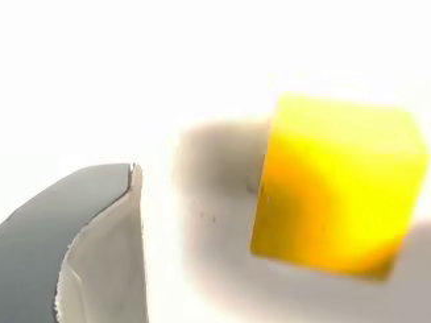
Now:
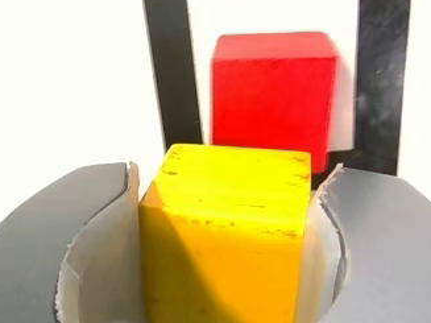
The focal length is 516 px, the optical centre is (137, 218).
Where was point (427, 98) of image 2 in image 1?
out of view
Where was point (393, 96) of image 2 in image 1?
out of view
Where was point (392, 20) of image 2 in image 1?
out of view
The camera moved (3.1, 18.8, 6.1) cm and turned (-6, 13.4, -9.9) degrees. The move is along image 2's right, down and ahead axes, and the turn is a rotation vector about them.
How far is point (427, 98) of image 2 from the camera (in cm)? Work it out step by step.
Same point in image 1: out of view, so can't triangulate
Depth by eye ≈ 19.8 cm
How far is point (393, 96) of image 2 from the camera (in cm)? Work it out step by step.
Same point in image 1: out of view, so can't triangulate
Depth by eye ≈ 20.0 cm
